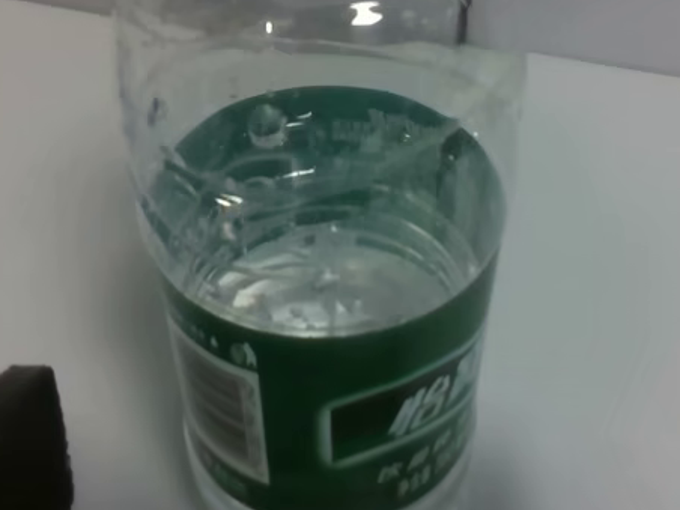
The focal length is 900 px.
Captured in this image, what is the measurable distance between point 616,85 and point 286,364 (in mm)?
224

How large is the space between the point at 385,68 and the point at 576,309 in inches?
5.00

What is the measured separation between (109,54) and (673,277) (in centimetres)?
20.7

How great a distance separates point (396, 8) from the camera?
0.33 meters

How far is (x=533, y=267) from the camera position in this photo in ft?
0.81

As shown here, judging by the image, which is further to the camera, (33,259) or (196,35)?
(196,35)

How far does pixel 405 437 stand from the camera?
15.4 centimetres

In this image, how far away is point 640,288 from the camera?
0.24m

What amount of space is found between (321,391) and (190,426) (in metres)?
0.04

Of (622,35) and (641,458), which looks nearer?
(641,458)

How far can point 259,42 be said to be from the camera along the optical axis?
1.088 ft

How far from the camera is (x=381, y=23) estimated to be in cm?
33.2

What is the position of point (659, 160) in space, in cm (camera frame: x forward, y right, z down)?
(28.5, 10.2, -3.0)

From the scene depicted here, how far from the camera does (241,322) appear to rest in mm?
133

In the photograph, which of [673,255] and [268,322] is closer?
[268,322]

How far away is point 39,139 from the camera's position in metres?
0.29

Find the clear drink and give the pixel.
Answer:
(336, 286)

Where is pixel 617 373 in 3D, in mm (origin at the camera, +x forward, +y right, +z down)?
(219, 67, 29)
